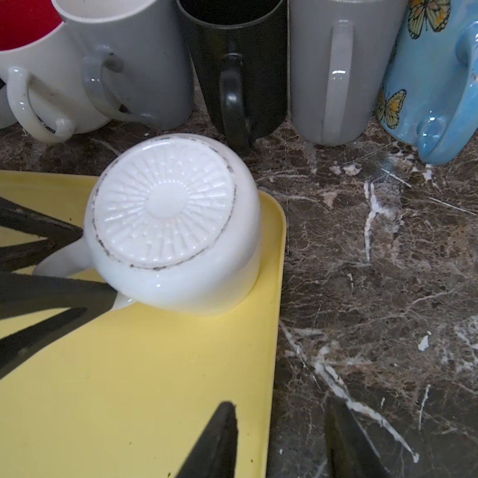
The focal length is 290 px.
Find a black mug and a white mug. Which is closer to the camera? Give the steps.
Black mug: at (235, 32), depth: about 18.7 cm
White mug: at (173, 219), depth: about 14.1 cm
Comparison: 14.1 < 18.7
Closer to the camera: white mug
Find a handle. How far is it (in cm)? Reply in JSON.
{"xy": [441, 143], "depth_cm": 19.8}
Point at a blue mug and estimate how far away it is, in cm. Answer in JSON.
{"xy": [458, 41], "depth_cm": 17.8}
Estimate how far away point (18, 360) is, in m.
0.125
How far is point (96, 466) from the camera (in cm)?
17.8
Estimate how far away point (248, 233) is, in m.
0.146
